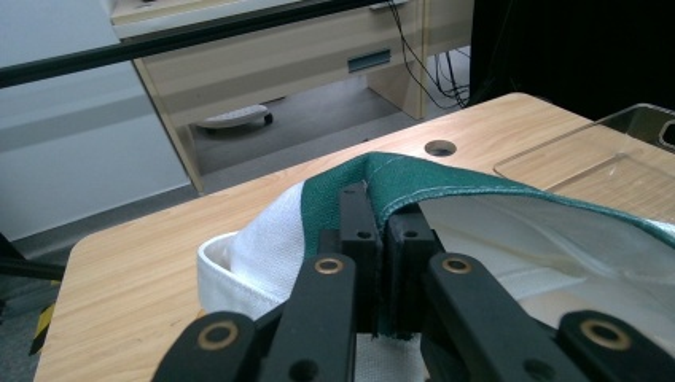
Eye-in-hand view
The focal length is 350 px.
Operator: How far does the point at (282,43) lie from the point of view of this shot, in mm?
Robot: 1386 mm.
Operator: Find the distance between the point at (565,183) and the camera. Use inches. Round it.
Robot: 18 in.
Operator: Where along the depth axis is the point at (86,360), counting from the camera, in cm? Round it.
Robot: 34 cm.
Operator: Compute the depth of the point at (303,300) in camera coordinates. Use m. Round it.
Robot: 0.06 m.
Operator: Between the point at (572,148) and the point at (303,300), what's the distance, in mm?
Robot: 576 mm.
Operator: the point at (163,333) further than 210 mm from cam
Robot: Yes.
